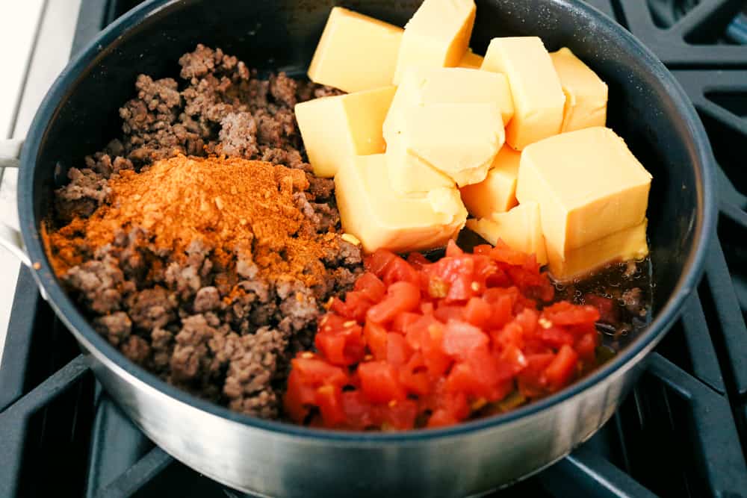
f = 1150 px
wondering how long the orange spice powder is
A) 6.1 centimeters B) 11.7 centimeters

B

Please, the length of the diced tomato at [440, 342]?
A) 12.7 centimeters B) 7.7 centimeters

A

Can the hand, opened 28 centimeters, get around the ground beef?
A) Yes B) No

A

Edge to edge, how wide is the cheese cube at [583, 187]?
A) 5.1 centimeters B) 2.8 centimeters C) 0.8 centimeters D) 1.5 centimeters

A

